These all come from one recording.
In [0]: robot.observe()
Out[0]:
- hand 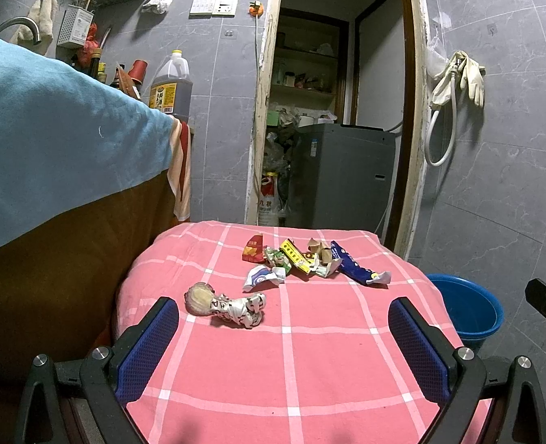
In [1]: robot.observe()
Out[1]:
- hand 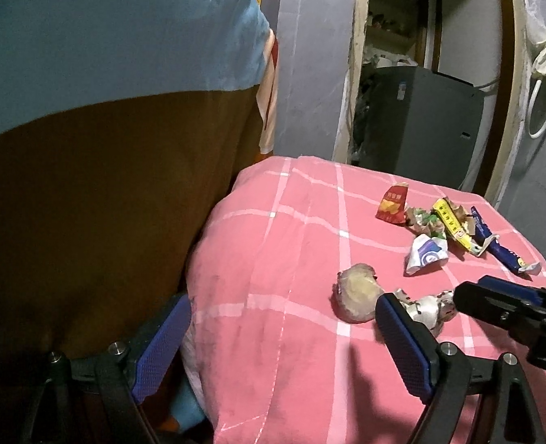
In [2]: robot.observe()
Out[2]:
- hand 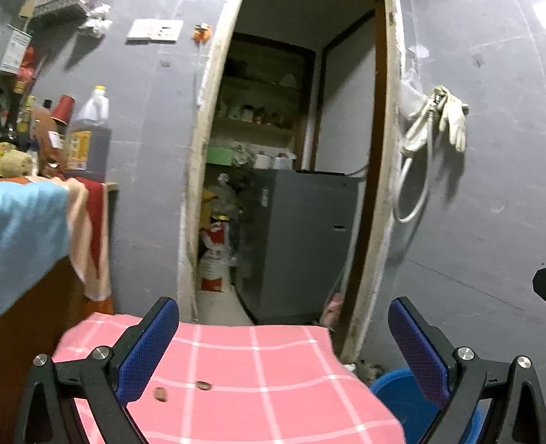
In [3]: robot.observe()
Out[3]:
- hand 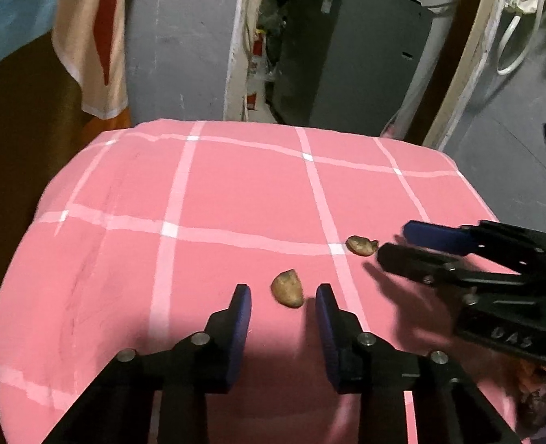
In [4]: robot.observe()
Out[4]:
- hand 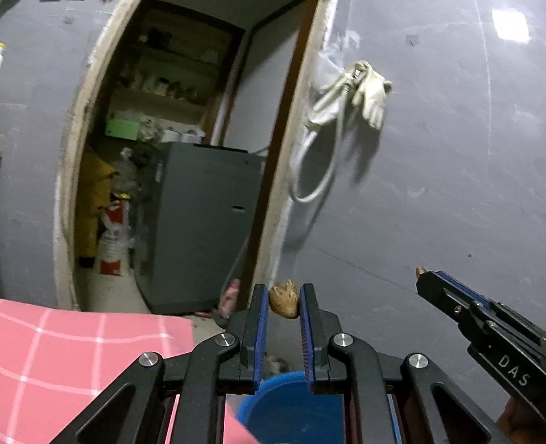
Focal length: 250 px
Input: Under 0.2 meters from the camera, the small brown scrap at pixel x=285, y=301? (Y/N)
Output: Y.
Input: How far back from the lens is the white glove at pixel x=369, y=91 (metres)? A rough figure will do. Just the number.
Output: 0.65
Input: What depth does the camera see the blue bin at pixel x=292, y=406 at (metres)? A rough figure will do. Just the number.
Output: 0.42
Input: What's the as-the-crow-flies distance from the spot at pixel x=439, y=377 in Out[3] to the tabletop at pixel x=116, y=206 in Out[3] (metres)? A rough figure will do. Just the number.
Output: 0.18
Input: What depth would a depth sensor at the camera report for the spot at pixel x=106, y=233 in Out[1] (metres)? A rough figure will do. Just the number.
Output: 0.09
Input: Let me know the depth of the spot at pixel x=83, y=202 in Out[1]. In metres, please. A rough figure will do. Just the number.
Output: 0.07
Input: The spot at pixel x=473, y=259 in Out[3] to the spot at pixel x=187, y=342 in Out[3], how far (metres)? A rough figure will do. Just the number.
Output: 0.23
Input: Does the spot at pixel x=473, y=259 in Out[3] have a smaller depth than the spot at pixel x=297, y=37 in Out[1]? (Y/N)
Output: Y.
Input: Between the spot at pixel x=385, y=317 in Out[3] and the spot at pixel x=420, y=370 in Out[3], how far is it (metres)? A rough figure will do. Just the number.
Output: 0.07
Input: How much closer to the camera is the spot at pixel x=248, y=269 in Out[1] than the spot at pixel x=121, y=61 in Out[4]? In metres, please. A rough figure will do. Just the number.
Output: 1.15
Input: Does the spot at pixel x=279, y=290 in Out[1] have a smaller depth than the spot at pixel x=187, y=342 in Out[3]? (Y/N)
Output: N.
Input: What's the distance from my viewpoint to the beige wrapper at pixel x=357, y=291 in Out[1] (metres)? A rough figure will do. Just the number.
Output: 0.15
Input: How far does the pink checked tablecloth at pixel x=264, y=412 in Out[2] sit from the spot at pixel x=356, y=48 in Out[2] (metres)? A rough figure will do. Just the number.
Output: 1.92
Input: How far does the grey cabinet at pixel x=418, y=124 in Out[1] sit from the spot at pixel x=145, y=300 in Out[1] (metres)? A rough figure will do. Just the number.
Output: 1.24
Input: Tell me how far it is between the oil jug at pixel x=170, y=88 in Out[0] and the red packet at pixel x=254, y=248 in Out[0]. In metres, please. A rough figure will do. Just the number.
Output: 0.54
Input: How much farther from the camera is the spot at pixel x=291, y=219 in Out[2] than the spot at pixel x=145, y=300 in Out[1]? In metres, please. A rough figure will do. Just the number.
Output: 1.06
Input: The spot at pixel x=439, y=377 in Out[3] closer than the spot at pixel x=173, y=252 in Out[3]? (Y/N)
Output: Y.
